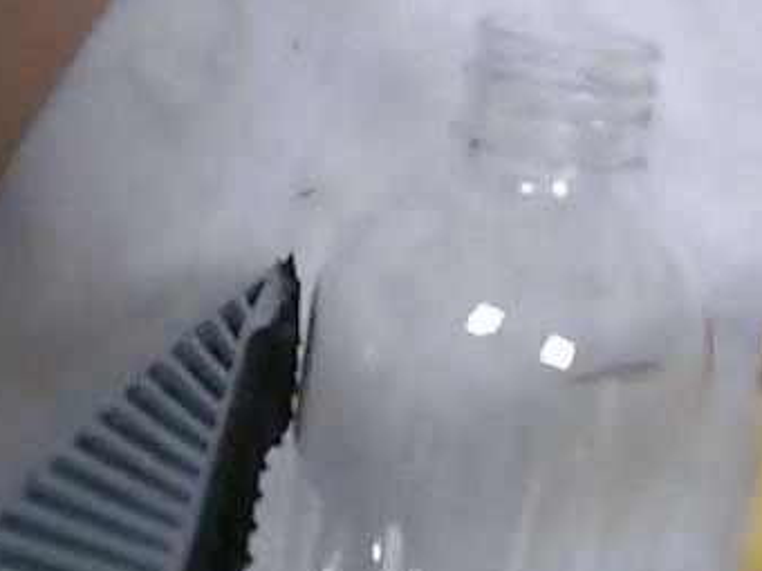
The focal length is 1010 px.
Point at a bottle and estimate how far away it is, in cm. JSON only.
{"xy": [505, 363], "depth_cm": 12.0}
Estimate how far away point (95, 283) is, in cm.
13.9
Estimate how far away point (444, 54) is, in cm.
12.6
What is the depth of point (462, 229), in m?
0.121
